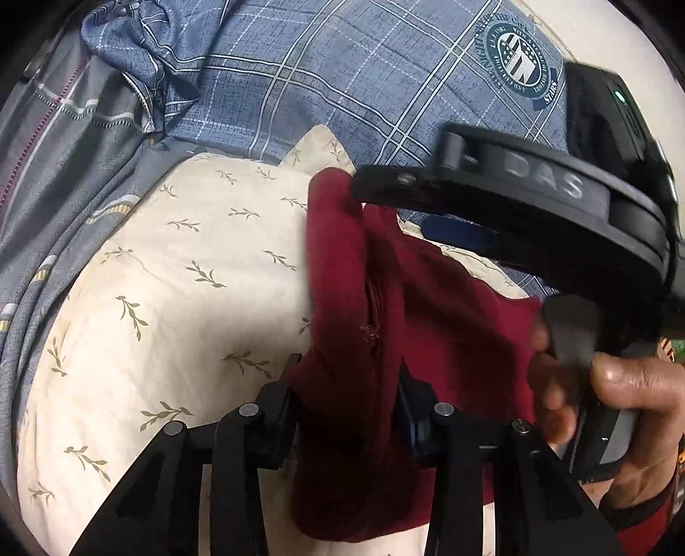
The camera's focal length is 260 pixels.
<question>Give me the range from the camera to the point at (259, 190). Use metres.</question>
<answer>0.21 m.</answer>
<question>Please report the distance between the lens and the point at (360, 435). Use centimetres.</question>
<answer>9 cm.</answer>
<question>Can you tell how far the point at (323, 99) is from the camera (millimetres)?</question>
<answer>221 mm.</answer>
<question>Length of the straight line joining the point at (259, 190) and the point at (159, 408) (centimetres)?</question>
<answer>18 cm.</answer>
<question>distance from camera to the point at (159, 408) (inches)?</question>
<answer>3 in.</answer>
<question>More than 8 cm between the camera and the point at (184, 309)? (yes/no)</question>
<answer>Yes.</answer>
